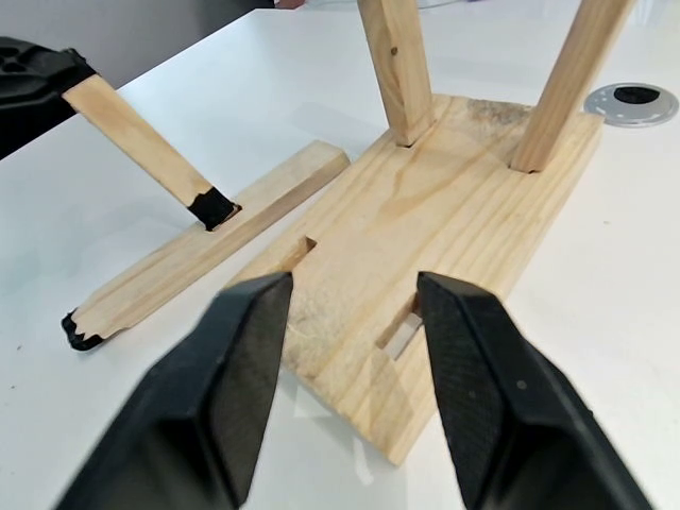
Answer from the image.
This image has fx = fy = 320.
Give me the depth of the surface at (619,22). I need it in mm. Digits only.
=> 129
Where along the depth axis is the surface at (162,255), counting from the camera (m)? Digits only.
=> 0.253
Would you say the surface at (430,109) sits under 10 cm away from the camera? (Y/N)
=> N.
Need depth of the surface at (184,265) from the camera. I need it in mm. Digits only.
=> 239
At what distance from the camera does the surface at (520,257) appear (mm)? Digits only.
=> 163
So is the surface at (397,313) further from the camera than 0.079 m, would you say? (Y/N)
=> Y.
